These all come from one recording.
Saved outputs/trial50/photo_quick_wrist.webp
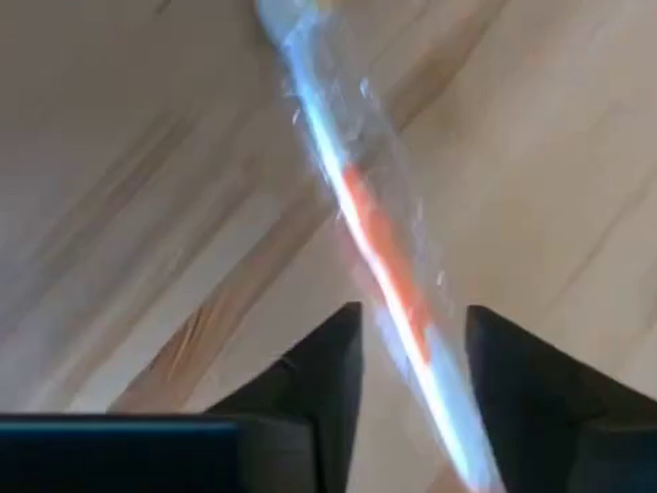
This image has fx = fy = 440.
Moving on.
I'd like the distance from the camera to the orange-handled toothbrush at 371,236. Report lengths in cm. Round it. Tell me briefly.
13 cm.
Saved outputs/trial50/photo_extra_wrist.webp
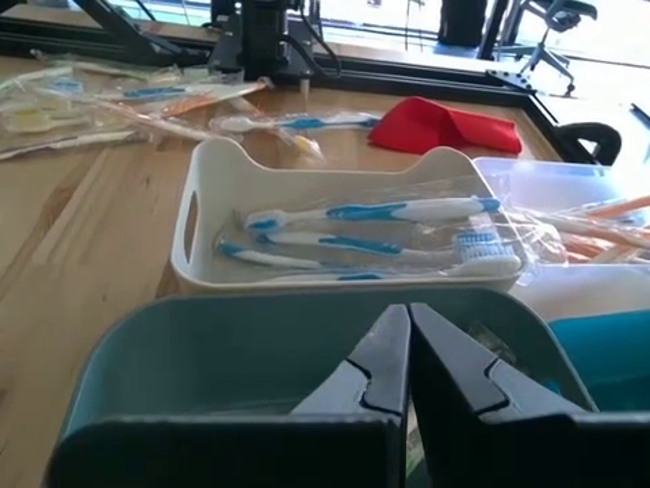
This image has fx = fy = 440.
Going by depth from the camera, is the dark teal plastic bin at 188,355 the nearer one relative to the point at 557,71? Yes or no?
Yes
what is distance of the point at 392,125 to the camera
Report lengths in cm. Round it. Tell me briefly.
Close to 48 cm.
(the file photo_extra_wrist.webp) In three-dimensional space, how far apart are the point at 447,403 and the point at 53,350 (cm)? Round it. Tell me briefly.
Close to 27 cm.
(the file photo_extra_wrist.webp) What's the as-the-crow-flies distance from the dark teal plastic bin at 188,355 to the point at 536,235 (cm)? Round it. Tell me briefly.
Approximately 20 cm.
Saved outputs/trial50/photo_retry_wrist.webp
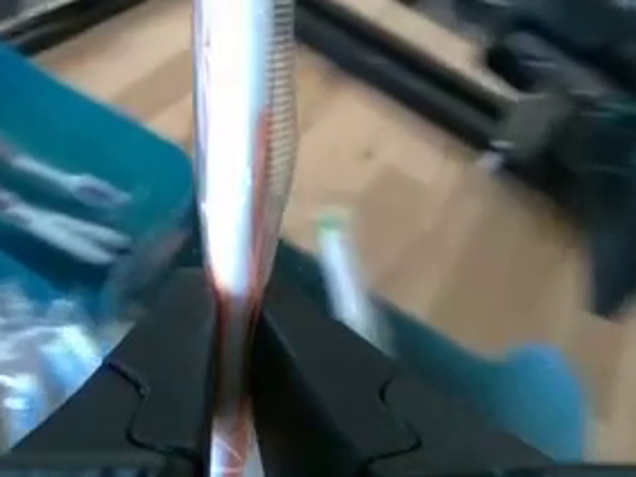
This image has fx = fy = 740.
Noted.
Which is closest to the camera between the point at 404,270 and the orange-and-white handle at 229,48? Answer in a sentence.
The nearer one is the orange-and-white handle at 229,48.
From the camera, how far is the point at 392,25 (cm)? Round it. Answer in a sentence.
The point at 392,25 sits about 73 cm away.
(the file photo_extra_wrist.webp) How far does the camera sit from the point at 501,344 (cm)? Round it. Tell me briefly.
22 cm.
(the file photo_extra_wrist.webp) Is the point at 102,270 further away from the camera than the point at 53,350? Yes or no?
Yes
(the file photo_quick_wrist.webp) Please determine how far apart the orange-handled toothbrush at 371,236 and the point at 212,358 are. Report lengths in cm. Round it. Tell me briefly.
Approximately 6 cm.
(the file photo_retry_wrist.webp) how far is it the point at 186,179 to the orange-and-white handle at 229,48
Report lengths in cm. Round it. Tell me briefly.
About 31 cm apart.
